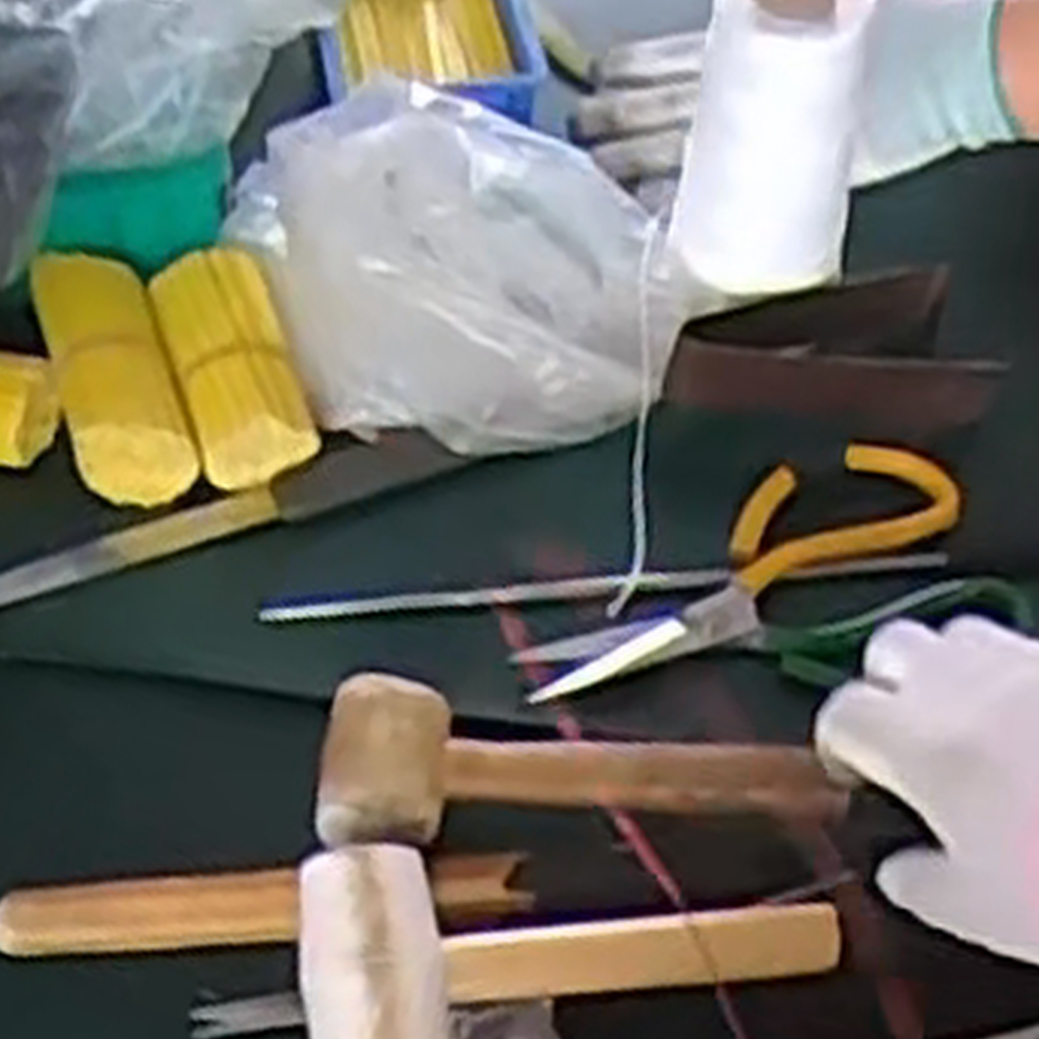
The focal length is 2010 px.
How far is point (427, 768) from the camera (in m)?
0.68
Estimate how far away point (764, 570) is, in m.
0.75
